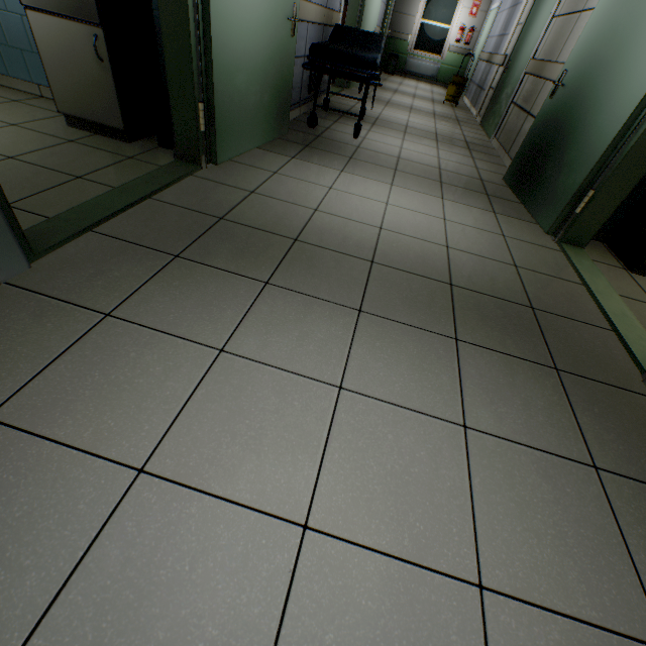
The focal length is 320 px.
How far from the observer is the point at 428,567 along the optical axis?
89 cm

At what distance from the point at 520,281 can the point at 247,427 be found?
2.02 m

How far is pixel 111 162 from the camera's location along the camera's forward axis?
7.82 ft

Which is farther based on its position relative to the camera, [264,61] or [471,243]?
[264,61]

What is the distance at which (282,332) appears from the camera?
1.44 metres

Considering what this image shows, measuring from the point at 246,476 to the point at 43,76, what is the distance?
4226mm

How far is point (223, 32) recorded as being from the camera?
2160 mm

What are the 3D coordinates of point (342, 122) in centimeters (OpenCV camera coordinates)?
(29, -291, 469)

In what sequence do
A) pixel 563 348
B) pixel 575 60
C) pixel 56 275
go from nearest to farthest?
pixel 56 275, pixel 563 348, pixel 575 60

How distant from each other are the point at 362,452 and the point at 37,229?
6.16 feet

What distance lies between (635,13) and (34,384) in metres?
4.26

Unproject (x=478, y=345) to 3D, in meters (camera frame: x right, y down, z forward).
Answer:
(0.78, 0.11, 1.61)

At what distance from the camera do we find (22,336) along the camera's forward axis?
1.19 meters

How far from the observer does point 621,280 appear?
2467mm

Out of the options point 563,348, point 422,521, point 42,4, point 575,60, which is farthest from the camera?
point 575,60

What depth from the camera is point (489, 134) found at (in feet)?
19.3

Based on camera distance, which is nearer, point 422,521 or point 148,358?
point 422,521

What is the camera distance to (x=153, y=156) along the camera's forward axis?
8.50ft

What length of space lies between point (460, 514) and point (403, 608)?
32 cm

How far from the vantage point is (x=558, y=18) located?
4.27m

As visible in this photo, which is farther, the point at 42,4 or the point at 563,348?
the point at 42,4

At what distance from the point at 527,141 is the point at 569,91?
0.56 meters

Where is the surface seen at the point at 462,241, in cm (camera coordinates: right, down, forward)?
(107, -62, 246)
